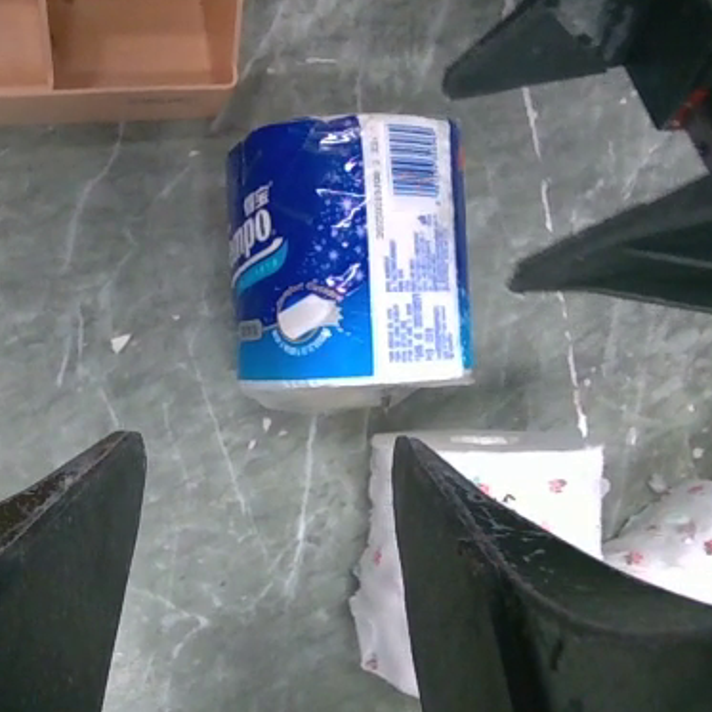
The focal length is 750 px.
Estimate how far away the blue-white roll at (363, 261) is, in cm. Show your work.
True size ~ 10.0 cm
Edge pixels: (232, 269), (466, 255)
Apparent size = sqrt((466 - 232)**2 + (269 - 255)**2) = 234 px
Depth = focal length * true size / apparent size = 750 * 10.0 / 234 = 32.1 cm
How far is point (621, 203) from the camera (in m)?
0.459
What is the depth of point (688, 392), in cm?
47.4
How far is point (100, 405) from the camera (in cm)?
36.5
